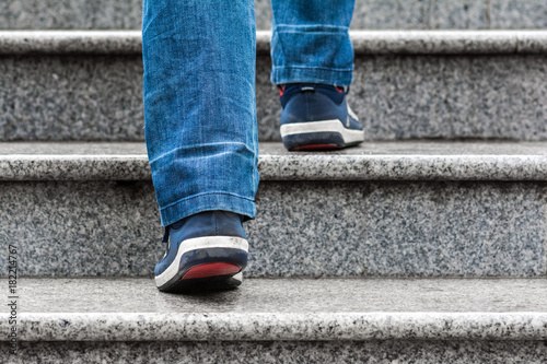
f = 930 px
1. How wide is the navy blue sneaker located at (204,253) where the fingers would close on it (cm)?
9.3 cm wide.
2. What's the range from the camera to the red sole accent located at (211,270) (cm)?
The depth is 107.6 cm.
